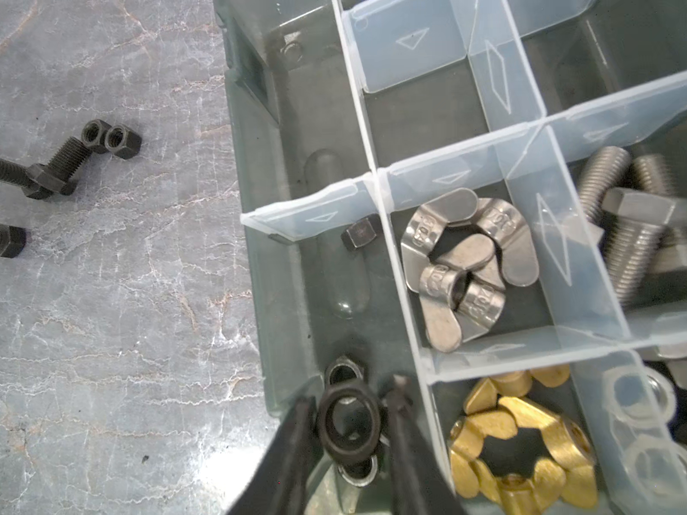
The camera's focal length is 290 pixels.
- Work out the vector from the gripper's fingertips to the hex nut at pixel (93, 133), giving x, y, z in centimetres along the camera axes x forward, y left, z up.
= [13.3, 19.7, 13.4]
